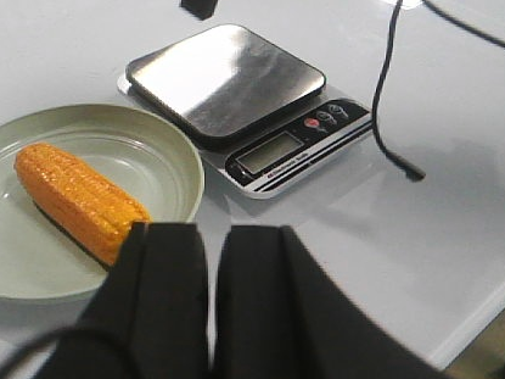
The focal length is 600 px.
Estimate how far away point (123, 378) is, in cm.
7.1
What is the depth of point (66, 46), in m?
0.66
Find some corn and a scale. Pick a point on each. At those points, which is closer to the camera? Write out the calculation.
Corn: at (91, 208), depth ≈ 39.3 cm
Scale: at (262, 117), depth ≈ 47.7 cm
Comparison: 39.3 < 47.7
Closer to the camera: corn
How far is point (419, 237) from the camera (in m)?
0.43
